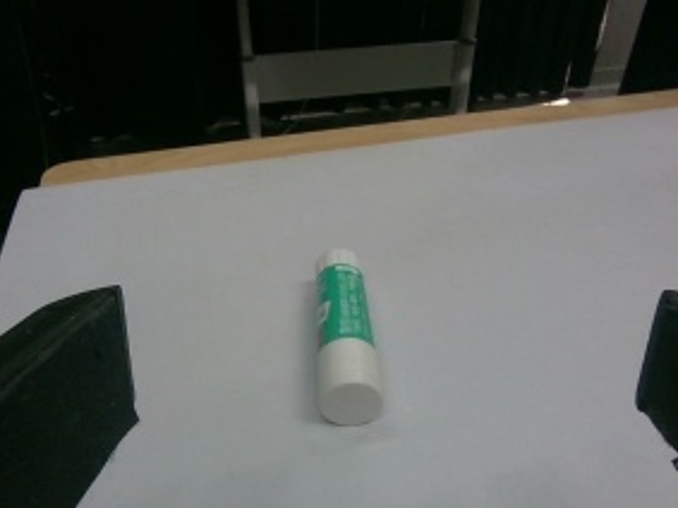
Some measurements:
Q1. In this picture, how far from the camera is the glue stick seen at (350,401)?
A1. 206 millimetres

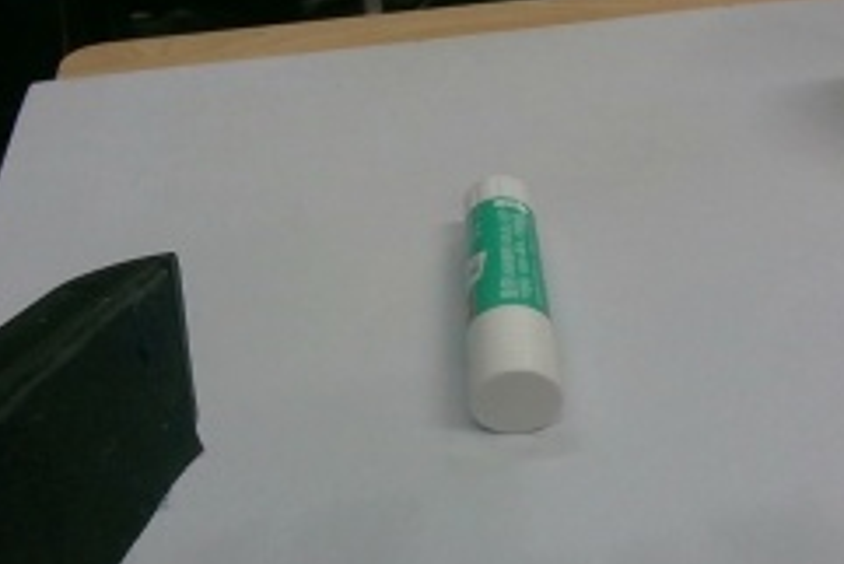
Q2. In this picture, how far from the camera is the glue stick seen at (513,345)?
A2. 207 millimetres

